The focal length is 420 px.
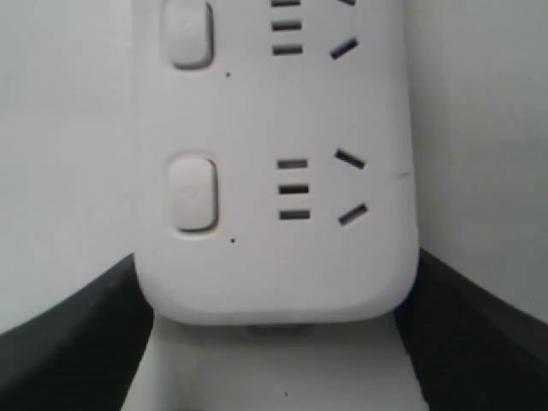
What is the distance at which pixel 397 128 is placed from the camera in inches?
3.82

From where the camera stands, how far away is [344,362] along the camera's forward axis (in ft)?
0.411

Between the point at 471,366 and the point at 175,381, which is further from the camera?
the point at 175,381

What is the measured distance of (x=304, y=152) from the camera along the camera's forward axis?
9.6cm

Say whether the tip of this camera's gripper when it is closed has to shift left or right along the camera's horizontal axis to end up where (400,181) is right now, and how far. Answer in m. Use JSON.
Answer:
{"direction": "right", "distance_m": 0.027}

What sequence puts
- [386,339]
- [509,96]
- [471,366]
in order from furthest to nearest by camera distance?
[509,96] > [386,339] > [471,366]

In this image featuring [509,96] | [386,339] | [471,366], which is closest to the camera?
[471,366]

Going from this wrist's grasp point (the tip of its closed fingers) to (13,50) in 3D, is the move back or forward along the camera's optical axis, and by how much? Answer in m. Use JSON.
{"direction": "forward", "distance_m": 0.023}

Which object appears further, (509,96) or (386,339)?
(509,96)

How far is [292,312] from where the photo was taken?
0.094m

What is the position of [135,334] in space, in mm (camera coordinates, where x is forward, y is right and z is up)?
(75, -24, -26)

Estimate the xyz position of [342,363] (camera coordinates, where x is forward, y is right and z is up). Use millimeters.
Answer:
(125, 21, -52)

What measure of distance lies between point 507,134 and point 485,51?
0.087 ft

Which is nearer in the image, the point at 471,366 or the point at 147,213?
the point at 471,366

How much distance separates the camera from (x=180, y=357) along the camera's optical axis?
9.5 centimetres

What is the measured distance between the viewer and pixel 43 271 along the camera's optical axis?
13.6 centimetres

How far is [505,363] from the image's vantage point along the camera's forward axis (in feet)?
0.205

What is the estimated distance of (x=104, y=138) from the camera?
13.7 centimetres

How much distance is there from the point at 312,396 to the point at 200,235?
2.56 inches

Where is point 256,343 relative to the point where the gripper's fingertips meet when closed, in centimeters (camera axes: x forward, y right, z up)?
(0.8, -0.6, -1.6)

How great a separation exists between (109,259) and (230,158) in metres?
0.063

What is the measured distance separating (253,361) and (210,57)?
88 mm

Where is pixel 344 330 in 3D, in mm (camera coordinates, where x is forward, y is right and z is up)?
(125, 21, -43)

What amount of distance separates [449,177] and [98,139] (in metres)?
0.111

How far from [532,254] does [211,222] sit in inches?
3.75

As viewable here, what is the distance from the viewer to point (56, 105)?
140 mm

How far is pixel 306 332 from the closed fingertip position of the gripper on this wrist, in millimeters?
16
